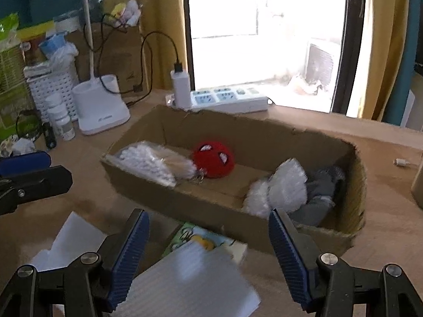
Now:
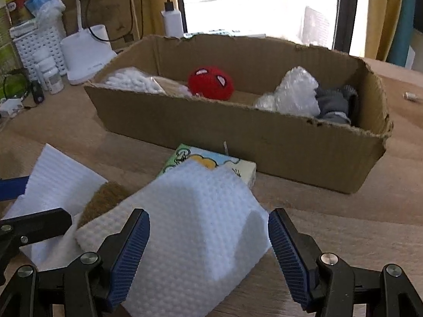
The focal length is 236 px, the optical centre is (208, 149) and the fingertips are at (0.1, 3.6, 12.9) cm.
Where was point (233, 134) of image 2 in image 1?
[228, 223]
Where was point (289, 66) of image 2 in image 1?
[284, 153]
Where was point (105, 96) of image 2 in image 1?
[119, 173]
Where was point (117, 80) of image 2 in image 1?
[130, 155]
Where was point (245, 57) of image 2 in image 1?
[246, 136]
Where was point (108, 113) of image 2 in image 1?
[120, 184]
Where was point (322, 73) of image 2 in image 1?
[315, 155]
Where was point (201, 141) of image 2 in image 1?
[203, 221]
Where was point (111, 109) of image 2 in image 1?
[123, 181]
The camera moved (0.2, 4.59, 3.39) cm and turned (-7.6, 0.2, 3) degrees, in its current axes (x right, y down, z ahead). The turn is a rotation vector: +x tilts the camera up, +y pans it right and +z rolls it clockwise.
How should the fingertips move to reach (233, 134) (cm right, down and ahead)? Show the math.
Same point in image 1: (228, 223)
Lens distortion: small
Without the rotation = (228, 223) rotated by (7.6, -0.2, -3) degrees = (229, 189)
Shift in y = 189 − 134 = 55 px
Pixels from centre = 189 − 149 = 40 px
Depth = (focal length × move down − pixels from centre × move ahead) ÷ shift = (236 × 4.59 − 40 × 3.39) ÷ 55 = (1083.24 − 135.6) ÷ 55 = 947.64 ÷ 55 = 17.2 cm
Right of the camera = (x − centre x) × depth ÷ focal length = (233 − 208) × 17.2 ÷ 236 = 1.8 cm
Down from the camera = (y − centre y) × depth ÷ focal length = (134 − 149) × 17.2 ÷ 236 = -1.1 cm
From the fingertips = (right, down, depth) − fingertips = (1.8, -1.1, 17.2) − (0.1, 3.6, 12.9) = (1.7, -4.7, 4.3) cm
Would closing now pinch that exact spot? no
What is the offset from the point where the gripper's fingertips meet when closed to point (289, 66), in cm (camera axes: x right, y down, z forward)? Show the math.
Same point in image 1: (284, 153)
Lens distortion: too large to triangulate
Depth ≈ 22.9 cm
Right of the camera ≈ 8.6 cm
Down from the camera ≈ -8.8 cm
From the fingertips = (right, down, depth) − fingertips = (8.6, -8.8, 22.9) − (0.1, 3.6, 12.9) = (8.5, -12.4, 10.0) cm
Would closing now pinch that exact spot? no
